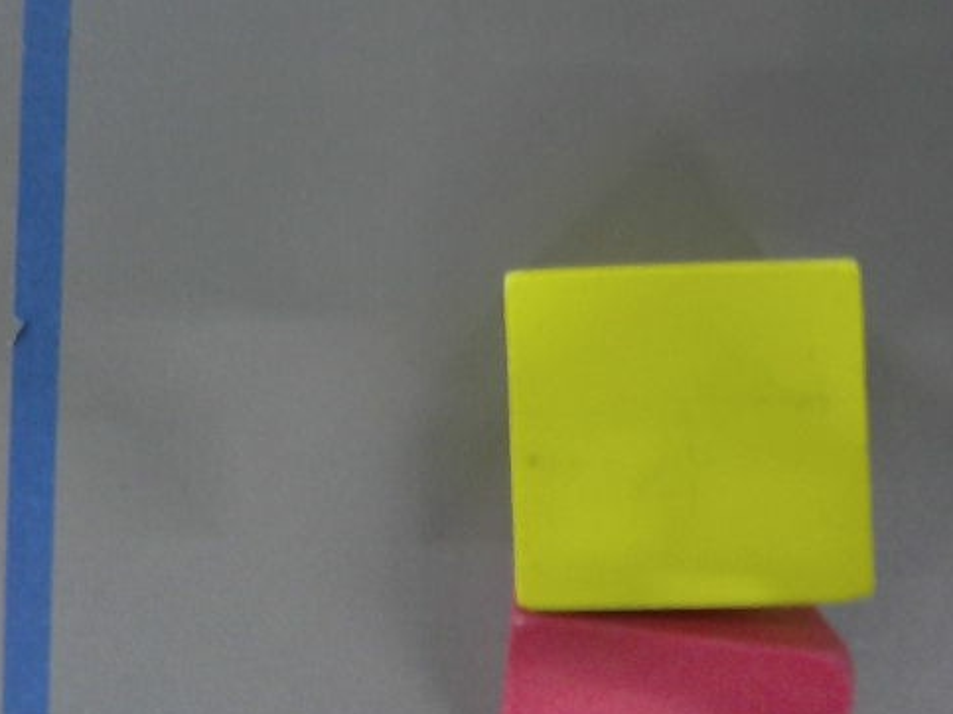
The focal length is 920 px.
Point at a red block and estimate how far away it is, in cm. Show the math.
Pixel: (740, 665)
Edges: (508, 665), (851, 665)
Size in pixels = 851 - 508 = 343 px
Actual size ~ 4.9 cm
Distance from the camera = focal length * actual size / size in pixels = 920 * 4.9 / 343 = 13.1 cm
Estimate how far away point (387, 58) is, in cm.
18.8
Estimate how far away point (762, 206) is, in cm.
18.2
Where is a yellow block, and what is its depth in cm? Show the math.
Pixel: (691, 458)
Edges: (512, 442), (867, 429)
Size in pixels = sqrt((867 - 512)**2 + (442 - 429)**2) = 355 px
Actual size ~ 5.2 cm
Distance from the camera = focal length * actual size / size in pixels = 920 * 5.2 / 355 = 13.5 cm
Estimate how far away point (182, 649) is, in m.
0.19
